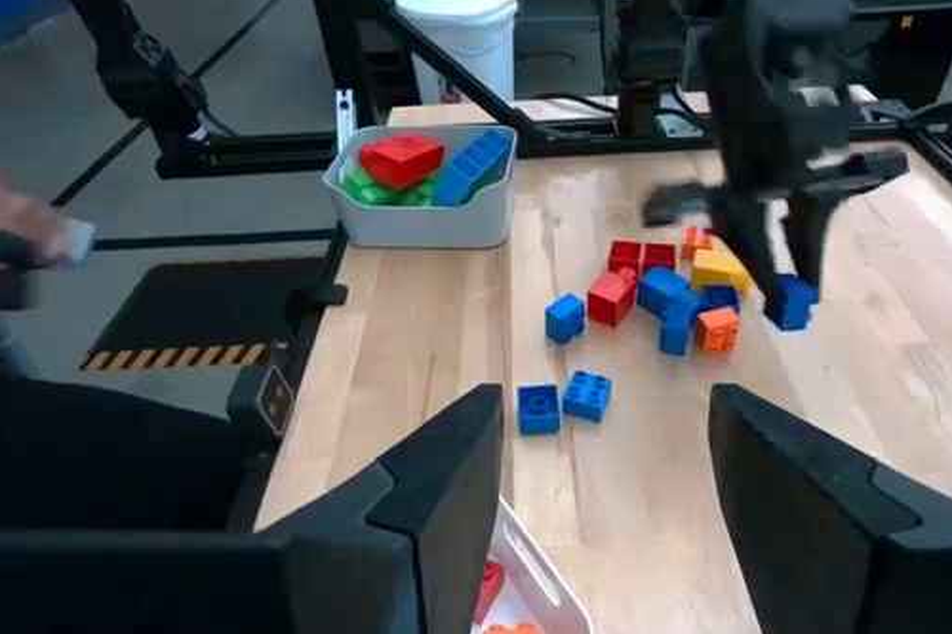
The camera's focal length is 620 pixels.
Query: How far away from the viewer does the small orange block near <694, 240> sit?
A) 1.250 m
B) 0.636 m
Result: B) 0.636 m
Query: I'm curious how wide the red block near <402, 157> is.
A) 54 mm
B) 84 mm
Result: B) 84 mm
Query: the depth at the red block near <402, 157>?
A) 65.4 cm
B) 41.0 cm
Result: A) 65.4 cm
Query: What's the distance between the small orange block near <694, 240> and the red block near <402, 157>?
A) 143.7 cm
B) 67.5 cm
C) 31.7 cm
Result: C) 31.7 cm
